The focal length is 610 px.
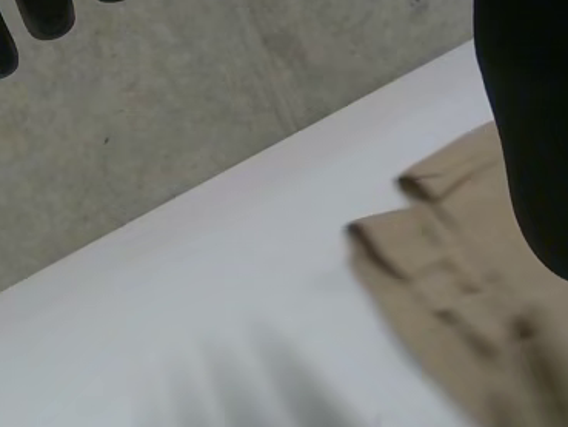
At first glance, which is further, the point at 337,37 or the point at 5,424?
the point at 337,37

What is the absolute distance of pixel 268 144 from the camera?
0.755 m

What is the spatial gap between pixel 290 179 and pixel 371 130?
0.330 ft

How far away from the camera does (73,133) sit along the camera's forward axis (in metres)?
0.681

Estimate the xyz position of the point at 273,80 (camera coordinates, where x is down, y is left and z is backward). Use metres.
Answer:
(-0.162, 0.014, -0.740)

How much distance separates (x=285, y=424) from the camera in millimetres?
271

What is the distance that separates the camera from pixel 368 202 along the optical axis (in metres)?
0.453

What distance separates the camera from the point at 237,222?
54.0 cm

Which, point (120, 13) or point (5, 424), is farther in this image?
point (120, 13)

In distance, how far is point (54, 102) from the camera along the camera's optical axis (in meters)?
0.668

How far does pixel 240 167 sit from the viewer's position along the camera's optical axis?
2.394ft

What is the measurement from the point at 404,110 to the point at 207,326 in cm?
35.5

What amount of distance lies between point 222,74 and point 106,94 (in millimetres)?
139

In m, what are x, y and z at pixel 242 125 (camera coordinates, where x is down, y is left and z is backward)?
(-0.108, 0.052, -0.741)

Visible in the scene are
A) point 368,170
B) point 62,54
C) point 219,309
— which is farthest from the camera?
point 62,54

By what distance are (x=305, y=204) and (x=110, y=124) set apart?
0.302 m

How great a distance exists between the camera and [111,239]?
2.258 feet

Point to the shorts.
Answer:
[533, 330]
